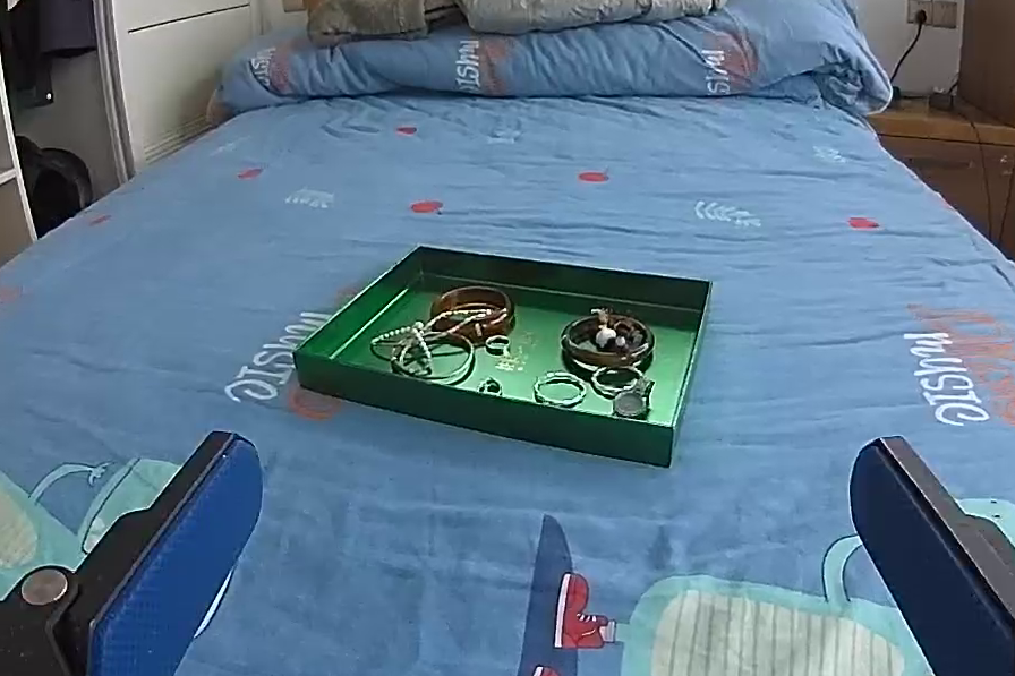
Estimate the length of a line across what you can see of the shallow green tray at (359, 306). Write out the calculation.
True size ~ 30.9 cm
Edge pixels: (333, 315), (693, 375)
Apparent size = sqrt((693 - 333)**2 + (375 - 315)**2) = 365 px
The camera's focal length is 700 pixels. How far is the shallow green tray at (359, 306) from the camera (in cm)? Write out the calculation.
Depth = focal length * true size / apparent size = 700 * 30.9 / 365 = 59.3 cm
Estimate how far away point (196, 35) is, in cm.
176.7
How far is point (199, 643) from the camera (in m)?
0.308
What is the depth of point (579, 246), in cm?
79.0
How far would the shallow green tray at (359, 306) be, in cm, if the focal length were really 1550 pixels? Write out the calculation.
Depth = focal length * true size / apparent size = 1550 * 30.9 / 365 = 131.2 cm
